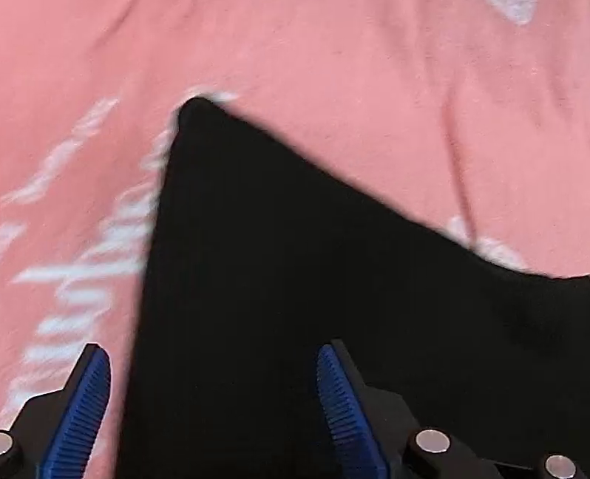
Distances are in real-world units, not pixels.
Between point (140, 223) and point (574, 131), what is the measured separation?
45.6cm

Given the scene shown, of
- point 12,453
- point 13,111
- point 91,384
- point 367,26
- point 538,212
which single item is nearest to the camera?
point 12,453

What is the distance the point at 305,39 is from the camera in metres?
0.371

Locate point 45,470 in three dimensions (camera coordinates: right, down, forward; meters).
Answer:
(-0.042, 0.041, 0.064)

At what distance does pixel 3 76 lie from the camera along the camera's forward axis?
0.251 m

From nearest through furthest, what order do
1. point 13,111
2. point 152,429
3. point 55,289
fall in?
point 152,429 → point 55,289 → point 13,111

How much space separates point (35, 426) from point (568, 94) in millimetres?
564

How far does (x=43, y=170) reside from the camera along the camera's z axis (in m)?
0.215

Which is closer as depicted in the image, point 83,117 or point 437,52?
point 83,117

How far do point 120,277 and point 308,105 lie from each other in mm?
195

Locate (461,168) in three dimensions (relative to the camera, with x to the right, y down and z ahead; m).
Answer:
(0.144, -0.059, 0.370)

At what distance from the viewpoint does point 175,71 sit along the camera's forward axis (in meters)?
0.297

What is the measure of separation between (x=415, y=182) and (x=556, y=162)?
0.190 m

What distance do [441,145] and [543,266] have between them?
0.456 ft

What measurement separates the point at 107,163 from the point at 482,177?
0.965 ft

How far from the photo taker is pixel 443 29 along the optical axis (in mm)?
426

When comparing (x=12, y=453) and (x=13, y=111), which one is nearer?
(x=12, y=453)

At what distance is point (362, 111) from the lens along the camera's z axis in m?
0.354

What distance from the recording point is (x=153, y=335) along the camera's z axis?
181 millimetres

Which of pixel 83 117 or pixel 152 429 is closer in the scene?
pixel 152 429

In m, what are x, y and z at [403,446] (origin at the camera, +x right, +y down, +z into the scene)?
(0.022, 0.039, 0.080)

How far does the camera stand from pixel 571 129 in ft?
1.400

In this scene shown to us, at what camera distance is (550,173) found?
378 millimetres
